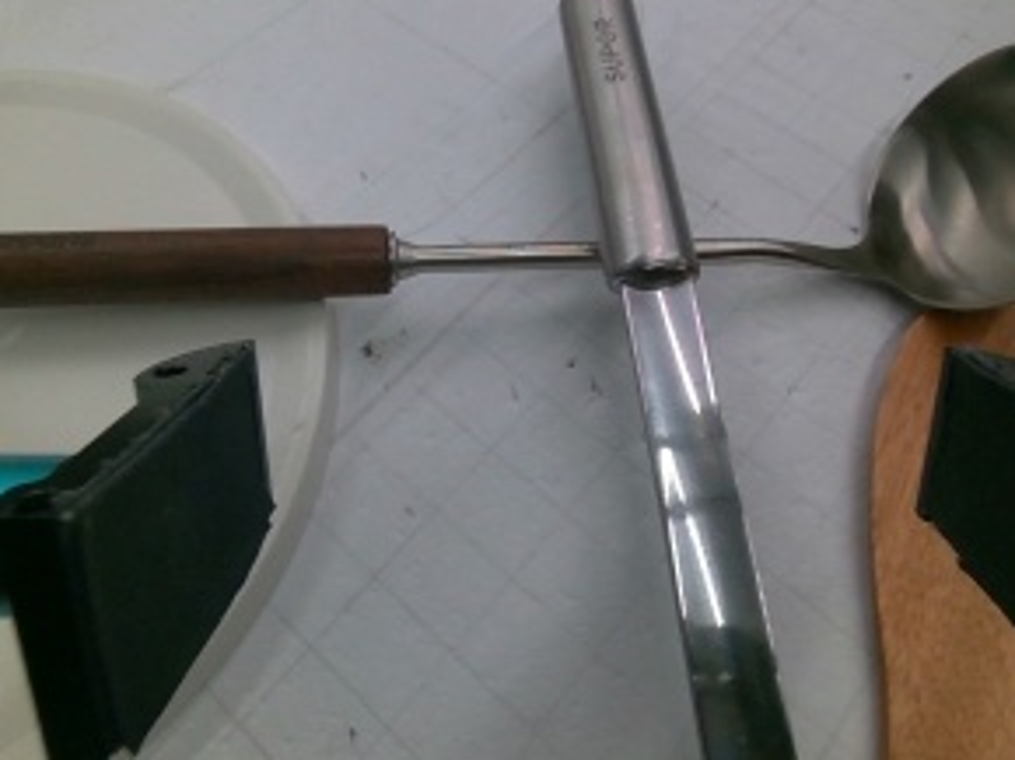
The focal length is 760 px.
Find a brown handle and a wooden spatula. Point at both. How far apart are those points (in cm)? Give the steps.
Brown handle: pixel (187, 264), depth ≈ 17.5 cm
Wooden spatula: pixel (978, 702), depth ≈ 15.4 cm
Difference across the image ≈ 19.3 cm
Depth difference = 17.5 - 15.4 = 2.1 cm
Total distance = √(difference across the image² + depth difference²) = √(19.3² + 2.1²) = 19.4 cm
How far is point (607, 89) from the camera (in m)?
0.199
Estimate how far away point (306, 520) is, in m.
0.176
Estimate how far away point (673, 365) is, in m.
0.171
